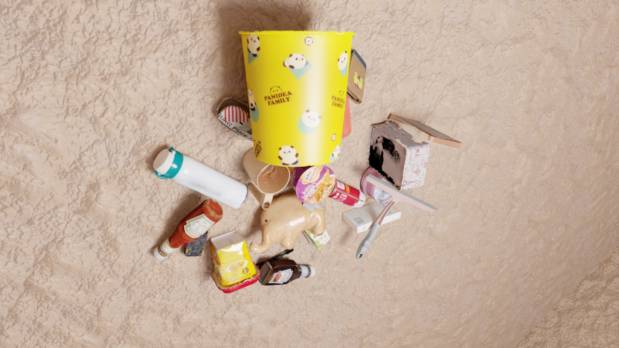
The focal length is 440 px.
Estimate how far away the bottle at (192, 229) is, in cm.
104.6
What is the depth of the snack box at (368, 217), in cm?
133.7
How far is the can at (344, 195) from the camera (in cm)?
126.3
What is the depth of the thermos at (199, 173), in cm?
101.9
